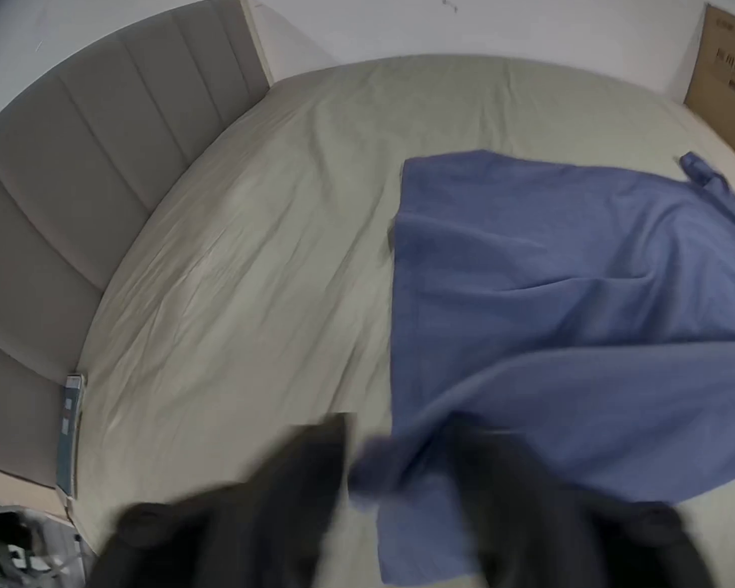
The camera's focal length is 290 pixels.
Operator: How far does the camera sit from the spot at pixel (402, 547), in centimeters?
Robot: Roughly 12.0 centimeters from the viewpoint.
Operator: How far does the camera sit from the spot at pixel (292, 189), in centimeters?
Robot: Roughly 32.5 centimeters from the viewpoint.
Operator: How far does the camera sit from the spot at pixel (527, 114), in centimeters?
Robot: Roughly 35.0 centimeters from the viewpoint.
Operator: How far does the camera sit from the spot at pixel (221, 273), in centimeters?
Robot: Roughly 27.4 centimeters from the viewpoint.
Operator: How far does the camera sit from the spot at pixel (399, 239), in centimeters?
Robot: Roughly 23.9 centimeters from the viewpoint.
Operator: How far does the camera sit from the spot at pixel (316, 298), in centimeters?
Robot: Roughly 23.0 centimeters from the viewpoint.
